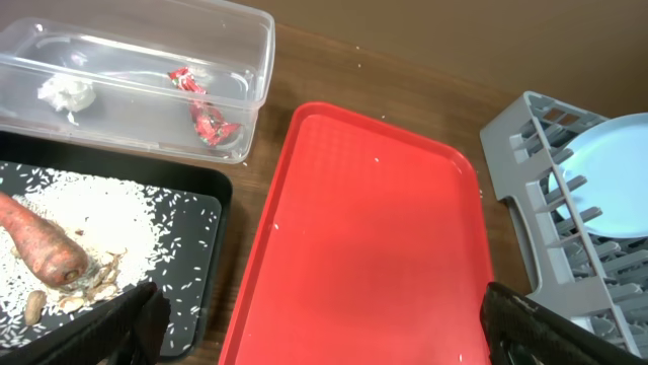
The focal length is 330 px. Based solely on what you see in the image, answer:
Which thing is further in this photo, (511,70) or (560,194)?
(511,70)

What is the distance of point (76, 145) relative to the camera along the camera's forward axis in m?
0.326

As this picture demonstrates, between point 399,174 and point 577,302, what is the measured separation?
256 millimetres

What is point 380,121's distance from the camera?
1.683ft

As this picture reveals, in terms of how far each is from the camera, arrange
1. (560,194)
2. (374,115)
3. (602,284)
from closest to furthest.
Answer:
(602,284) → (560,194) → (374,115)

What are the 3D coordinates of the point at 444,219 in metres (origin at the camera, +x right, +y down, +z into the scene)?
(0.168, 0.051, 0.460)

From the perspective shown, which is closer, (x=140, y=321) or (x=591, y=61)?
(x=140, y=321)

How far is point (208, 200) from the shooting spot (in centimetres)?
37.2

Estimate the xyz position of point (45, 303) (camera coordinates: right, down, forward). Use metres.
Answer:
(-0.239, 0.102, 0.277)

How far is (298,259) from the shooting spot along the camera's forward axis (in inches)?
14.37

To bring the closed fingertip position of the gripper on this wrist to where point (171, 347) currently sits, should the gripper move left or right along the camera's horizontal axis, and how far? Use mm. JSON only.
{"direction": "left", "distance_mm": 135}

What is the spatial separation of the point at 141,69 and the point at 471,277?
521 millimetres

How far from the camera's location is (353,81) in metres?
0.580

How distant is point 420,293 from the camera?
38.6cm

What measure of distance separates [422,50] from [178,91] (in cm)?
50.1

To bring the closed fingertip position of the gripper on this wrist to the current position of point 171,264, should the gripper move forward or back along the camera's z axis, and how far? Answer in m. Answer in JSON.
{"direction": "forward", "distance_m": 0.229}

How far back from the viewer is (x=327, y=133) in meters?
0.486

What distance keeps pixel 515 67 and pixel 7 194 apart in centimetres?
82.0

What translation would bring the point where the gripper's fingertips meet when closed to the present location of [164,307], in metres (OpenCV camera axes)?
(-0.046, 0.003, 0.000)

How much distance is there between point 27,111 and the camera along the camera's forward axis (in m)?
0.351

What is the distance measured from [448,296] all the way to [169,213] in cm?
33.4

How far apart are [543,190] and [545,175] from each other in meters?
0.021

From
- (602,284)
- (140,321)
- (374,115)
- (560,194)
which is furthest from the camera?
(374,115)

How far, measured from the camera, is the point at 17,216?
0.901ft

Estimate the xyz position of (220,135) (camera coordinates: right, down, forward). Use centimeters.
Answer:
(-12.5, -5.7, 38.9)

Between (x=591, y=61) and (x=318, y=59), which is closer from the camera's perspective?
(x=318, y=59)

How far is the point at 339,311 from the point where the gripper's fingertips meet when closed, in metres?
0.271
